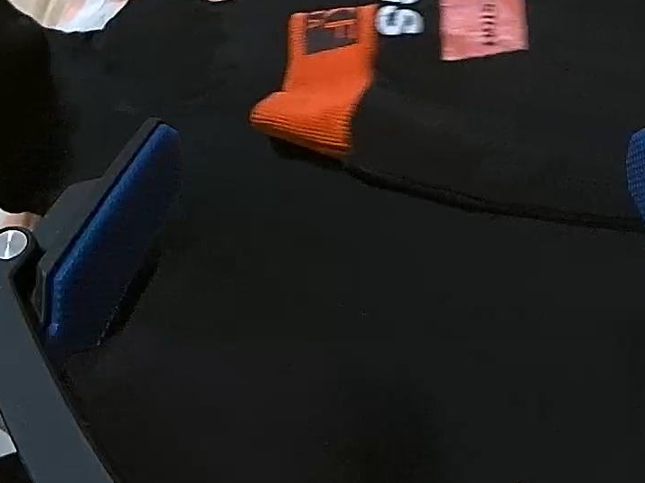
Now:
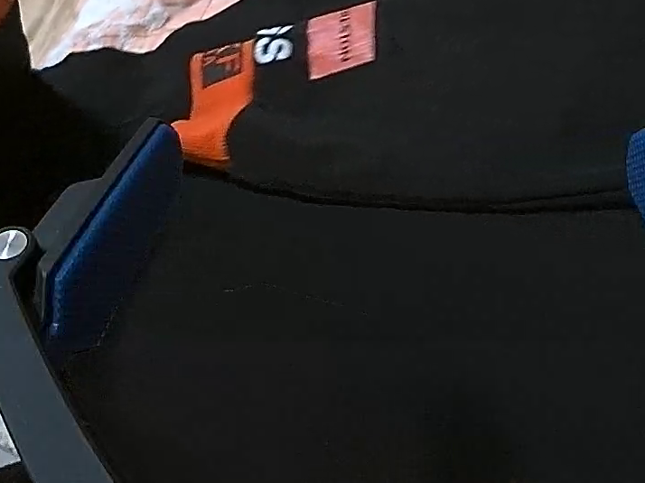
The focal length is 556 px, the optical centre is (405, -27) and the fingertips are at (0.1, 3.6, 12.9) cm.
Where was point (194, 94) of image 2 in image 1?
[292, 61]
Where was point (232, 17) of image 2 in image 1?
out of view
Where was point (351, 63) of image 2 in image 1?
[497, 49]
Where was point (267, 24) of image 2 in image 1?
out of view
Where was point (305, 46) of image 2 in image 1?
[438, 21]
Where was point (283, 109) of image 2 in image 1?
[411, 93]
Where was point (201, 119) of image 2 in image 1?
[306, 94]
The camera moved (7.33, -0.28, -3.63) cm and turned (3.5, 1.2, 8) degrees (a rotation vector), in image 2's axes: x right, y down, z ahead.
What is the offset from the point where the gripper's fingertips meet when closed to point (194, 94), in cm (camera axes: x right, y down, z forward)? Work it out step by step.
In image 1: (292, 61)
Lens distortion: too large to triangulate
Depth by eye ≈ 32.1 cm
Right of the camera ≈ -13.0 cm
Down from the camera ≈ 7.5 cm
Offset = (right, down, depth) - fingertips = (-13.0, 7.5, 32.1) - (0.1, 3.6, 12.9) = (-13.1, 3.9, 19.2) cm
Between the fingers? no
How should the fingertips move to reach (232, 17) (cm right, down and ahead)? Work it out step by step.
In image 1: out of view, so can't triangulate
Depth by eye ≈ 37.0 cm
Right of the camera ≈ -11.9 cm
Down from the camera ≈ 3.0 cm
Offset = (right, down, depth) - fingertips = (-11.9, 3.0, 37.0) - (0.1, 3.6, 12.9) = (-12.0, -0.6, 24.1) cm
Between the fingers? no
